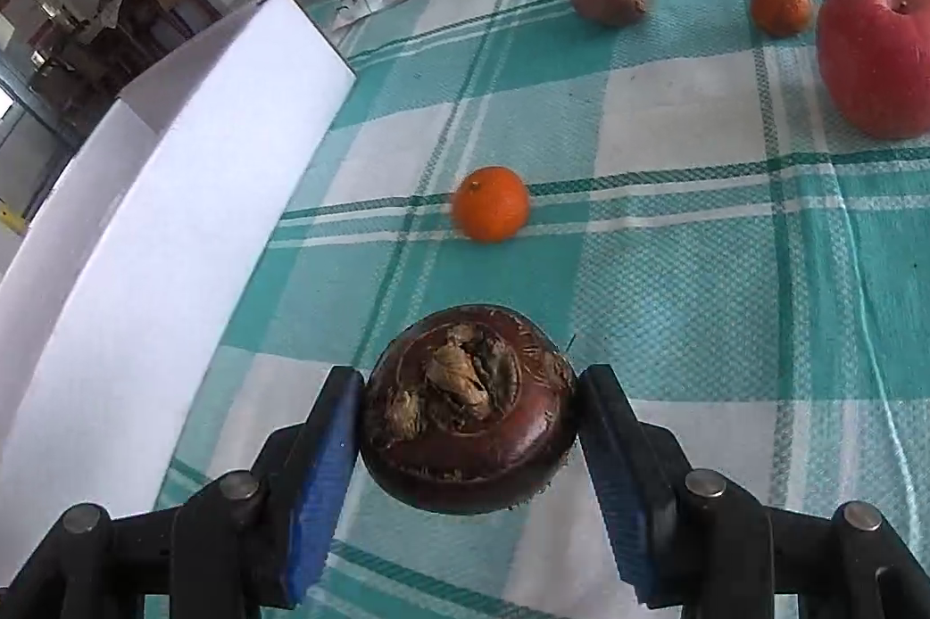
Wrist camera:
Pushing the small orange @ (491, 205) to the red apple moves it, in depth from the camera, closer
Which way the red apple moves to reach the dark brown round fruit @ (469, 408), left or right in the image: left.
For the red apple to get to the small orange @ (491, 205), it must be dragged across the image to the left.
